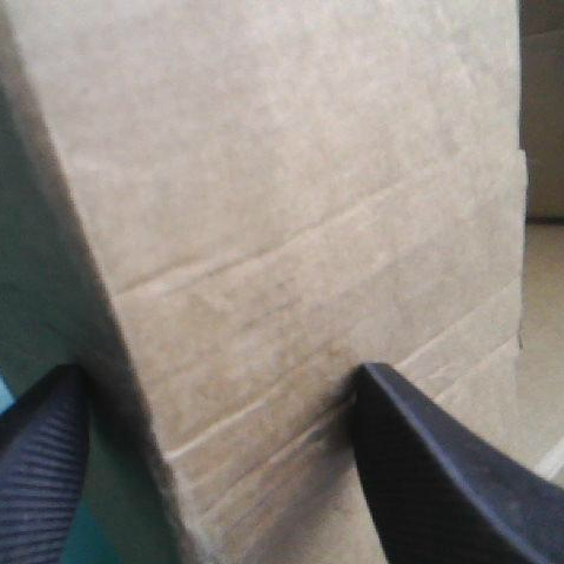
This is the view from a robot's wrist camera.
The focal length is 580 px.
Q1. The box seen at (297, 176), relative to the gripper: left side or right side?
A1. Right, as far as I can tell.

